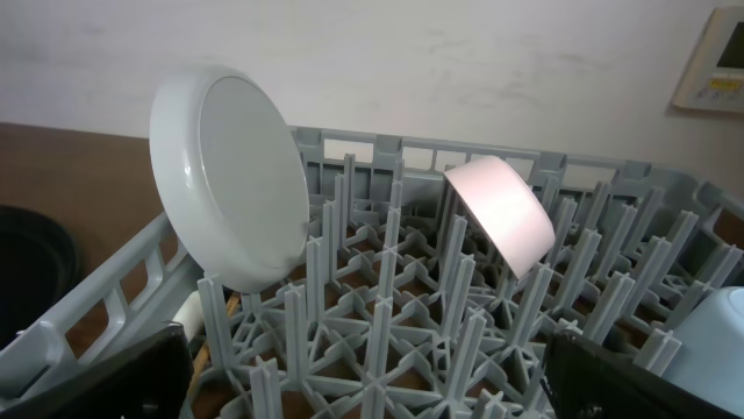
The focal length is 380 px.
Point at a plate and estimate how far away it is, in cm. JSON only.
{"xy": [233, 180], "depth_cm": 25.6}
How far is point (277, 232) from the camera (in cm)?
30.4
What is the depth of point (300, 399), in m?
0.258
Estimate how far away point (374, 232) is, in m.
0.419
